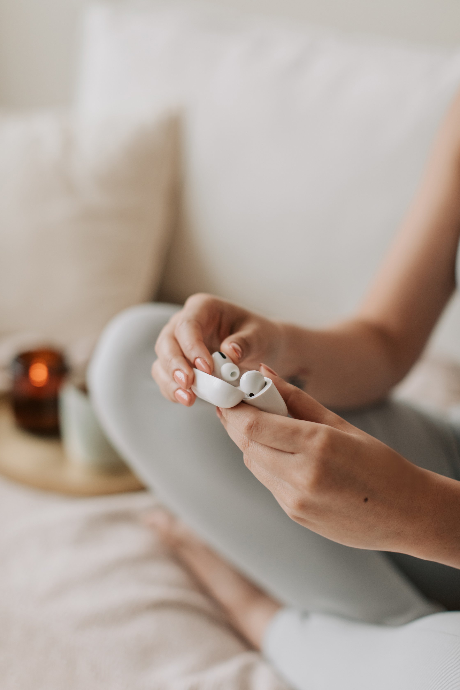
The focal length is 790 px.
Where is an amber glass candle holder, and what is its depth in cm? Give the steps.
Position in the image: (38, 390)
Endpoints: (36, 432), (39, 350)
Size in the image = √((39 - 36)² + (432 - 350)²) = 82 px
Real size ≈ 8.5 cm
Distance = focal length × real size / size in the image = 790 × 8.5 / 82 = 81.9 cm
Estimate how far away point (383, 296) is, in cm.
67.1
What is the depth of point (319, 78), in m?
0.81
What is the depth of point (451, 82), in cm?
74.4
